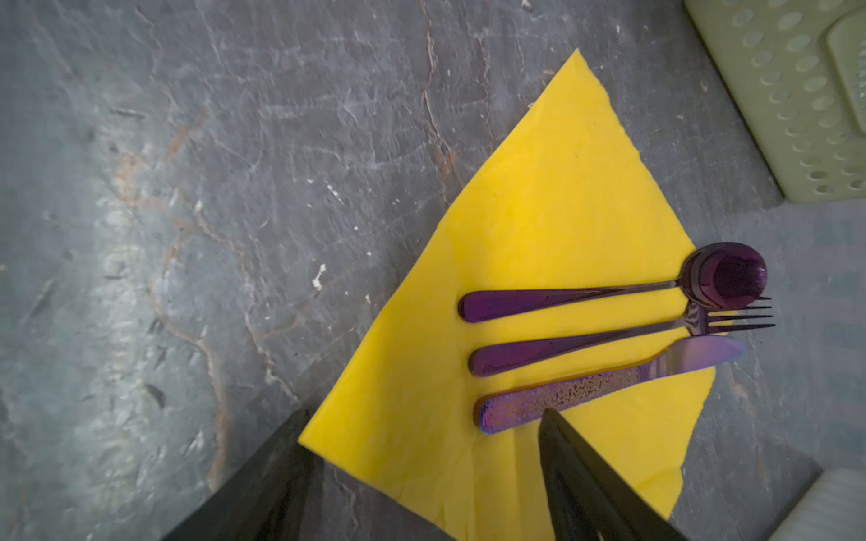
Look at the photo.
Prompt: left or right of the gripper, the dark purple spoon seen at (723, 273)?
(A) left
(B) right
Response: (B) right

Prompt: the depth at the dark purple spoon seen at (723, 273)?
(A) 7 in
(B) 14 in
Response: (A) 7 in

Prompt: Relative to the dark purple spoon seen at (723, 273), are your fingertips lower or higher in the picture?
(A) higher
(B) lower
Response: (B) lower

